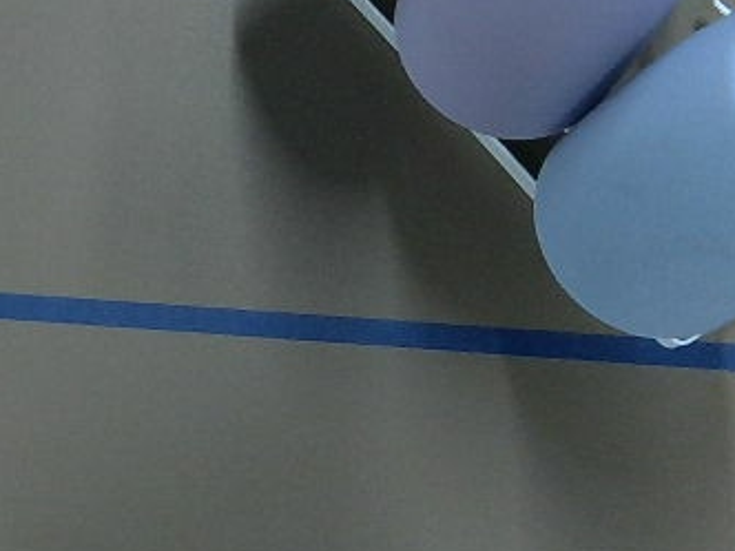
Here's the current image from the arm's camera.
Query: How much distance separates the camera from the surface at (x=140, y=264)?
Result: 386 mm
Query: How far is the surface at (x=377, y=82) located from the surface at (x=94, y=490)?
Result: 189 mm
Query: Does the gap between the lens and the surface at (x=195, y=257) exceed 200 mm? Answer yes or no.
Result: yes
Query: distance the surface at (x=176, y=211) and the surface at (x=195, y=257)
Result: 20 mm
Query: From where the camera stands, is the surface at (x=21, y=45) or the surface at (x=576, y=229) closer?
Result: the surface at (x=576, y=229)
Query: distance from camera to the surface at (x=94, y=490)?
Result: 373 mm
